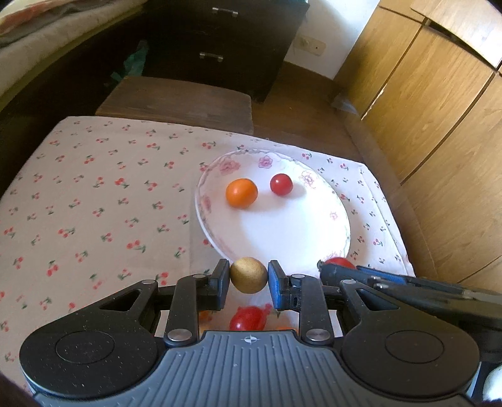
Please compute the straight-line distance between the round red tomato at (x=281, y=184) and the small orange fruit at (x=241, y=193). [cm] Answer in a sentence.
The 3D distance between the round red tomato at (x=281, y=184) and the small orange fruit at (x=241, y=193) comes to 6.1 cm.
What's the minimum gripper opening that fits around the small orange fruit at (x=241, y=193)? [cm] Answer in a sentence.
To fit around the small orange fruit at (x=241, y=193), the fingers should spread 3.6 cm.
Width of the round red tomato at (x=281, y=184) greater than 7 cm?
No
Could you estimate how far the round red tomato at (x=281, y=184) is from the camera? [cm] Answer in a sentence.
From where the picture was taken, the round red tomato at (x=281, y=184) is about 29.2 cm away.
